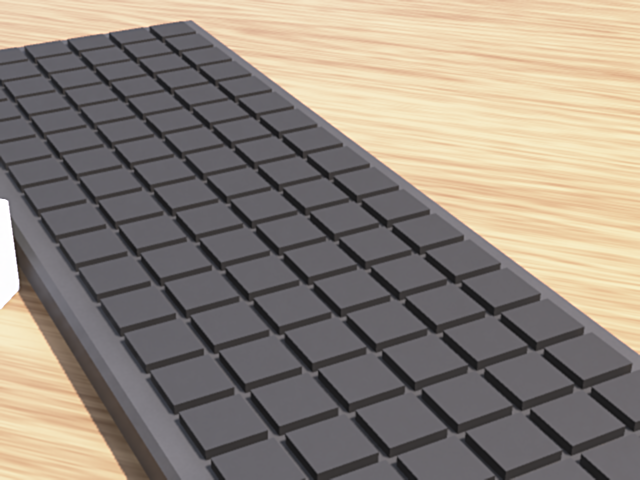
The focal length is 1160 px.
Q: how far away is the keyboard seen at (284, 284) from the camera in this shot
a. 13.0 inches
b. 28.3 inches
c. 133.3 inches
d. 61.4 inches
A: a
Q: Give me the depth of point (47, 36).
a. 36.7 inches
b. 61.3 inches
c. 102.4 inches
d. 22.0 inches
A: d
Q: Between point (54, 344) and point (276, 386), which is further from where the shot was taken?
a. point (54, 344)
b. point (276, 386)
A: a
